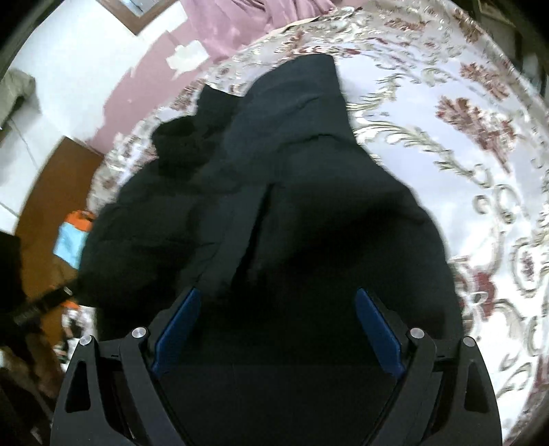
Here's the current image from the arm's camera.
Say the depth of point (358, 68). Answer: 0.200 meters.
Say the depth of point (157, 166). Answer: 0.328 meters.
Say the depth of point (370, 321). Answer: 0.088 meters.
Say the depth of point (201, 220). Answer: 0.219 meters.
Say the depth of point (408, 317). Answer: 0.101 meters.
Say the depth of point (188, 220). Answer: 0.221 meters.
